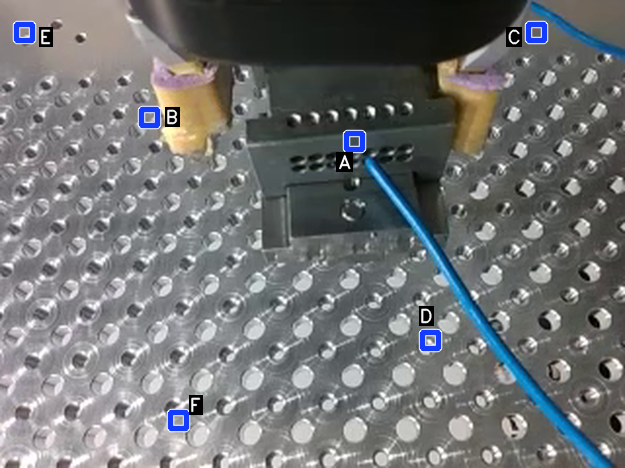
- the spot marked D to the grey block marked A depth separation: 107 millimeters.
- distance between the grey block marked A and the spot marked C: 210 millimeters.
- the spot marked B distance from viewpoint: 292 millimeters.
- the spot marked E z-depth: 321 millimeters.
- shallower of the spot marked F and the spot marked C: The spot marked F.
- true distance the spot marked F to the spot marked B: 146 millimeters.
